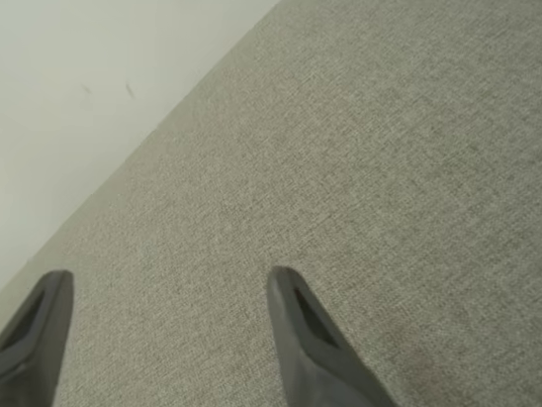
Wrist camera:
Measured in 3D, the distance from point [271, 176] to point [87, 284] is 14.2 cm.
The estimated depth of point [87, 284] from the camera is 28.8 cm.
Point [130, 279] sits deeper in the scene than point [379, 261], by 8.6 cm.
In camera coordinates, point [271, 176] has a depth of 23.0 cm.
Of point [426, 30] and point [142, 33], the more distant from the viewpoint is point [142, 33].
The estimated depth of point [503, 331] from the camera is 13.9 cm.
Point [379, 261] lies at a distance from point [142, 33] of about 41.5 cm.
Between point [130, 279] and point [426, 30], the distance is 18.5 cm.
